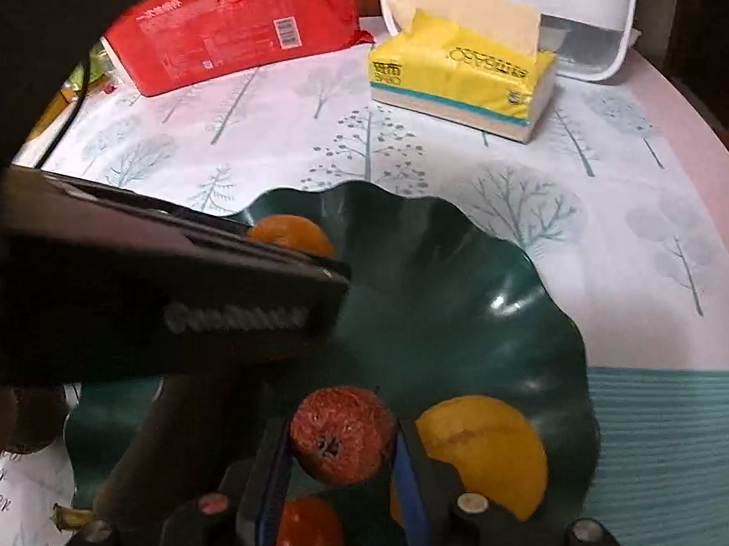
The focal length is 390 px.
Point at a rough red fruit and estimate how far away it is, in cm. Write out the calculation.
Location: (342, 433)
Edges: (289, 436), (395, 436)
Span in pixels = 395 - 289 = 106 px
True span ≈ 3.1 cm
Depth = focal length · true span / span in pixels = 390 · 3.1 / 106 = 11.4 cm
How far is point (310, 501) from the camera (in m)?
0.130
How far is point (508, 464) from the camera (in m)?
0.099
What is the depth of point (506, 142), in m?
0.242
